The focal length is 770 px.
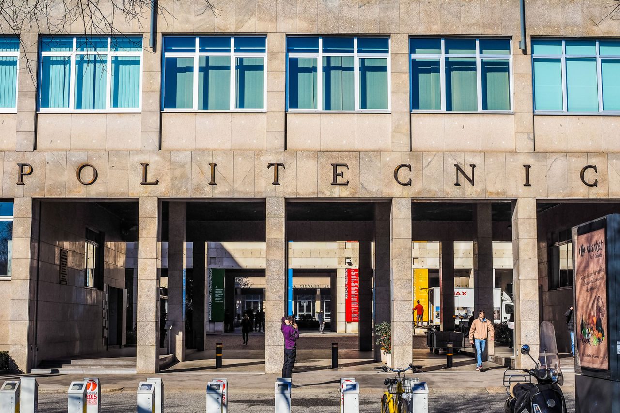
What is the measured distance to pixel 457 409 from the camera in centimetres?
1507

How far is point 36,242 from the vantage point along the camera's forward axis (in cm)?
2212

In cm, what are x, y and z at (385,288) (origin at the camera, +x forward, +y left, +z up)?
(2612, -259, -280)

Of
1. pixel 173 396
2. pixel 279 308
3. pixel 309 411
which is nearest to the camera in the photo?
pixel 309 411

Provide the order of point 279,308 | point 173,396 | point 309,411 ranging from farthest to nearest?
point 279,308
point 173,396
point 309,411

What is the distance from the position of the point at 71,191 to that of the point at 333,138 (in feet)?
25.3

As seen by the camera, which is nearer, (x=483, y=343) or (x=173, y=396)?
(x=173, y=396)

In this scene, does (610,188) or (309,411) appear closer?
(309,411)

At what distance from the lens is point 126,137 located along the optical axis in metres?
22.4

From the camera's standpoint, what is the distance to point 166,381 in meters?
19.9

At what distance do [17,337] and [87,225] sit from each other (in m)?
6.94

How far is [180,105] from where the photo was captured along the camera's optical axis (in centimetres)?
2275

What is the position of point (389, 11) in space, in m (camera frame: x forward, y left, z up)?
(22.72, -2.36, 5.79)

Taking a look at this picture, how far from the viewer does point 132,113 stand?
22.5 m

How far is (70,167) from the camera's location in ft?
72.4

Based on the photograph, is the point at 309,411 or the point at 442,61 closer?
the point at 309,411

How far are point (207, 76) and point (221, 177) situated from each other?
3.19 metres

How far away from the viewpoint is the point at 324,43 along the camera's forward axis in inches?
905

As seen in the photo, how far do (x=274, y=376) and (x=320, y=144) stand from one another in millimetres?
6780

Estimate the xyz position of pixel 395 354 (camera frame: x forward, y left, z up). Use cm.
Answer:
(2188, -244, -424)

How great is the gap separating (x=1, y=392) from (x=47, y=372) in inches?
489

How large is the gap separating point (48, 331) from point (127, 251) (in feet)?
99.4

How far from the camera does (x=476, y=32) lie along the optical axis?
2269 centimetres
